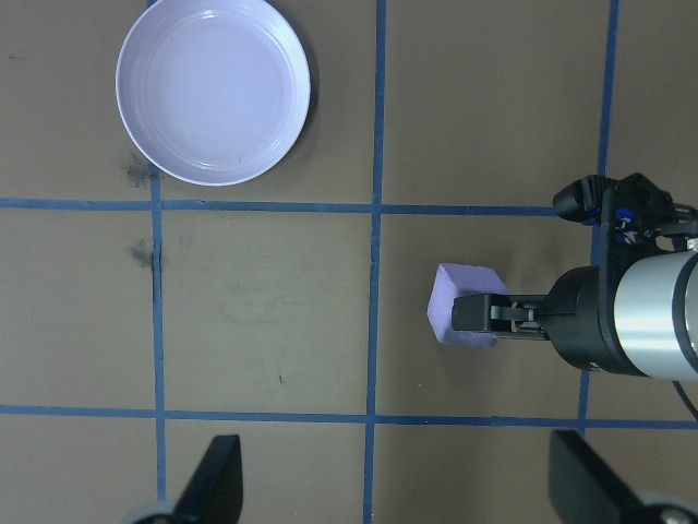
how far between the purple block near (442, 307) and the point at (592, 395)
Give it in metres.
About 0.221 metres.
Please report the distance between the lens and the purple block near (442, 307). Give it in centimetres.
About 50.2 centimetres from the camera.
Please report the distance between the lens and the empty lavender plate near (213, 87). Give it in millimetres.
It's 534 millimetres away.
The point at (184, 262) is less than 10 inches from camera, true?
No
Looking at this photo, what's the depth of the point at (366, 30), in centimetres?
52.9 centimetres or so.
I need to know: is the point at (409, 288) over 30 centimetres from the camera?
Yes
